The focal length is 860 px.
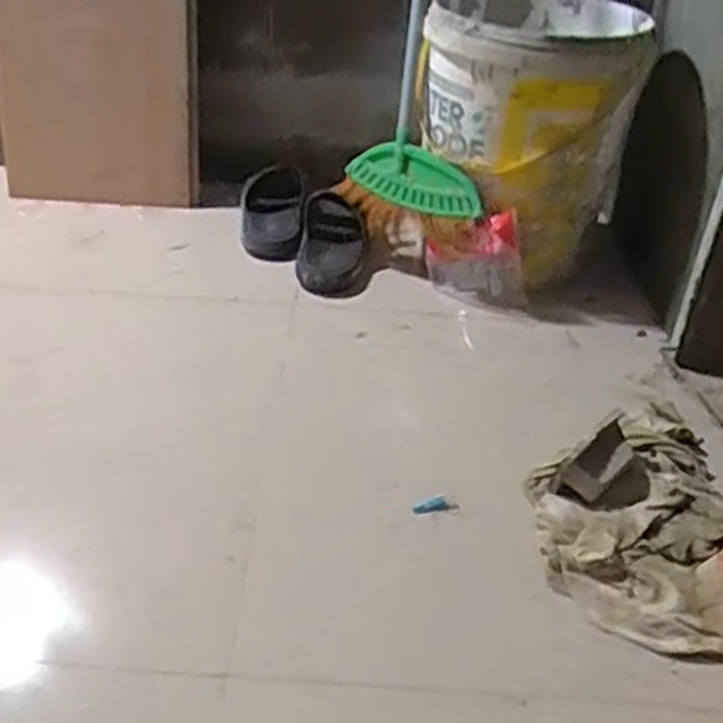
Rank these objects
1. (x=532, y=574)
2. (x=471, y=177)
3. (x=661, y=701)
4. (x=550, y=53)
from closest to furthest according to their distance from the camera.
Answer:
(x=661, y=701) < (x=532, y=574) < (x=550, y=53) < (x=471, y=177)

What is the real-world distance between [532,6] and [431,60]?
0.192 m

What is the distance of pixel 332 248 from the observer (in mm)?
1310

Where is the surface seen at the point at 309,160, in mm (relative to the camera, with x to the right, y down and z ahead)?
(-89, -346, 1485)

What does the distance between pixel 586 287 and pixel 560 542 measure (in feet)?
1.781

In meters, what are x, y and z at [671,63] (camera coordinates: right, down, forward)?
(0.447, -0.431, 1.251)

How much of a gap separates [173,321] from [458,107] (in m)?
0.485

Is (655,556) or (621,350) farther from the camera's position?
(621,350)

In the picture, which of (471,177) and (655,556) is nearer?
(655,556)

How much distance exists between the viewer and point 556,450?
98.3 centimetres

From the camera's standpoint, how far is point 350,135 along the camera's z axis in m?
1.453

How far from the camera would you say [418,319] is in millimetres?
1200

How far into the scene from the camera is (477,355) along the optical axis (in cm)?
114.0

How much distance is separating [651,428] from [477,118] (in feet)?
1.527

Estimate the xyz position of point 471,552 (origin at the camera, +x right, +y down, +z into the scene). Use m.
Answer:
(0.105, 0.183, 0.834)

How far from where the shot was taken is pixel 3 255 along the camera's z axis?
1214 mm

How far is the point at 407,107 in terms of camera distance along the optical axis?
1.257 metres

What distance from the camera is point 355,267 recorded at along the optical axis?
132.1 centimetres

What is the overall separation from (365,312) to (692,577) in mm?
558

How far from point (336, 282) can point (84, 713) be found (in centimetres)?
70.3

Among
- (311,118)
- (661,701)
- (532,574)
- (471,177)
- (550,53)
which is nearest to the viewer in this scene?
(661,701)

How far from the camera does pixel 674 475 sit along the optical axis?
3.008 feet
